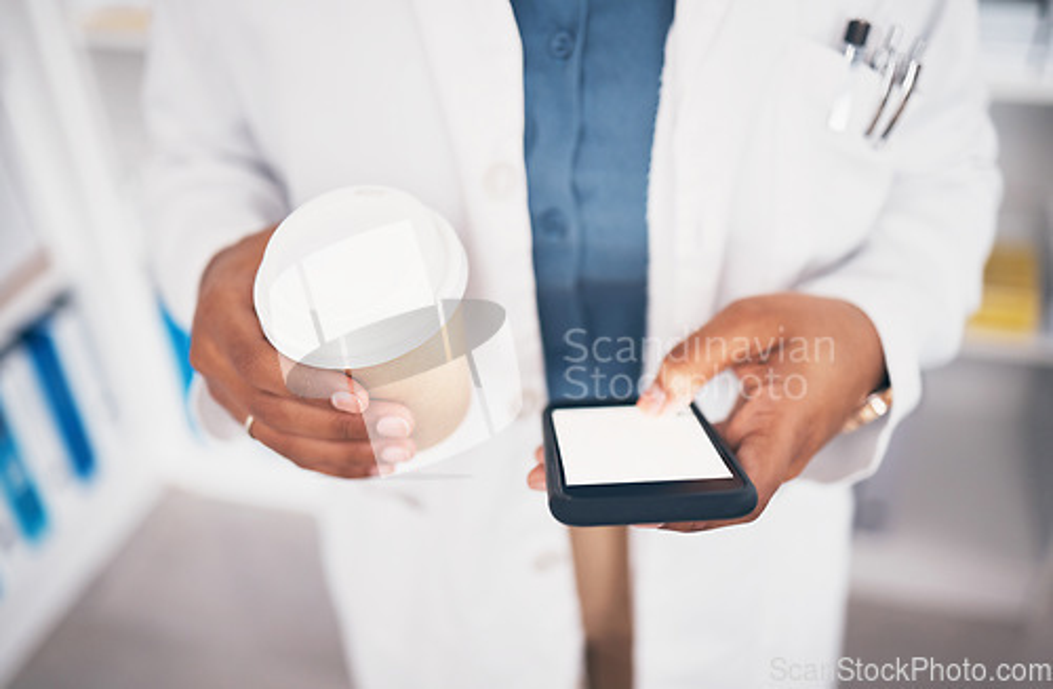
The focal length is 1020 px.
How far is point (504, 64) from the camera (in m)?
0.505
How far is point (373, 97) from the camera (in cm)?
53.8
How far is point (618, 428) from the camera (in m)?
0.479
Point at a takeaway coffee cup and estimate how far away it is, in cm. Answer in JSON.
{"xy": [373, 302], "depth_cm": 40.9}
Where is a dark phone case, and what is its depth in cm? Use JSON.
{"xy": [643, 504], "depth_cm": 43.6}
